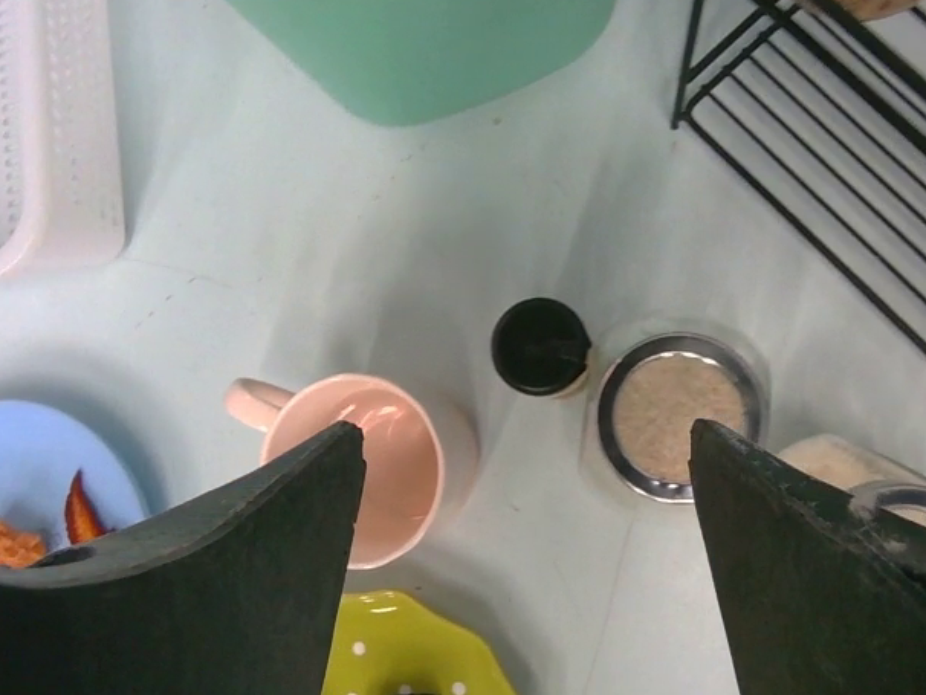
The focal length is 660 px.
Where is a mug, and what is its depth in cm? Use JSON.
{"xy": [416, 455], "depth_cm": 33.1}
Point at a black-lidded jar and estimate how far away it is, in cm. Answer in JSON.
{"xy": [538, 336], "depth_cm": 27.1}
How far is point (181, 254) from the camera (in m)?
0.41
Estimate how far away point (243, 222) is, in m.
0.41
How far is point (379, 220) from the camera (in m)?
0.40
